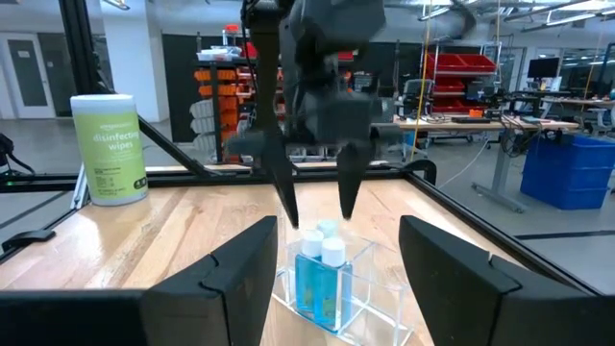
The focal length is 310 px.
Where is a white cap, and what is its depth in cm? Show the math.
Location: (333, 246)
Opposite edges: (333, 237), (333, 266)
Span in the image = 266 − 237 = 29 px
True span ≈ 2.8 cm
Distance = focal length × true span / span in the image = 310 × 2.8 / 29 = 29.9 cm
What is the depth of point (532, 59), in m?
5.21
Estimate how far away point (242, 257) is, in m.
0.07
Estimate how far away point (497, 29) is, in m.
5.15
